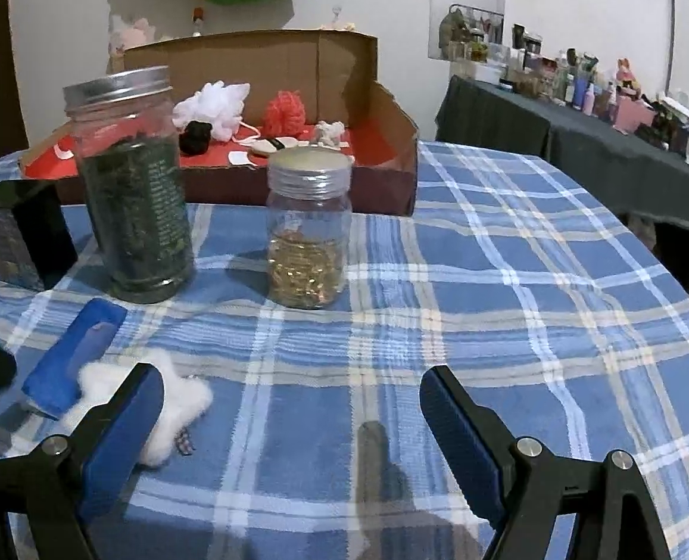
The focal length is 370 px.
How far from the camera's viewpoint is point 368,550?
10.2cm

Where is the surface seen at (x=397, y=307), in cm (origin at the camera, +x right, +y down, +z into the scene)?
(3.0, 1.5, 20.5)

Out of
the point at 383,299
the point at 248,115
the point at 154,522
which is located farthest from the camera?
the point at 248,115

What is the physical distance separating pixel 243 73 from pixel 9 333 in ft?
1.410

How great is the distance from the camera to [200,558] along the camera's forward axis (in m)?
0.092

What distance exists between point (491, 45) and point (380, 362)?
1380mm

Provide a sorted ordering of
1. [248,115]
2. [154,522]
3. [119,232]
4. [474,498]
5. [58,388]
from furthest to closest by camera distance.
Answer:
[248,115] → [119,232] → [58,388] → [154,522] → [474,498]

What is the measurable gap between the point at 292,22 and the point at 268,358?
1.282 meters

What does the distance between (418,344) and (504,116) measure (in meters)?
0.876

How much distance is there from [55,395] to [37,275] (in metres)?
0.106

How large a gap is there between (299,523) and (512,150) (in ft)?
3.014

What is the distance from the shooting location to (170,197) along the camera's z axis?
0.171 m

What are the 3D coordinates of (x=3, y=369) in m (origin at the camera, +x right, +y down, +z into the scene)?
(-0.125, 0.036, 0.090)

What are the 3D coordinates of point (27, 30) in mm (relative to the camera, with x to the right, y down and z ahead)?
(-1305, -1090, 842)

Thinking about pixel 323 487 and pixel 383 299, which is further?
pixel 383 299

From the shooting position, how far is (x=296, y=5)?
3.296ft

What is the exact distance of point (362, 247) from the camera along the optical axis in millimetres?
249

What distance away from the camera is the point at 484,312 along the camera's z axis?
0.674ft

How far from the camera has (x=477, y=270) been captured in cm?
23.9

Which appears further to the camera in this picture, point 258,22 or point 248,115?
point 258,22

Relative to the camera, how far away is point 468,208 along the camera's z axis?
1.039 ft

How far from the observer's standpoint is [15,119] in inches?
40.37

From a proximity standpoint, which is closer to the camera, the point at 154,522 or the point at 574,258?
the point at 154,522
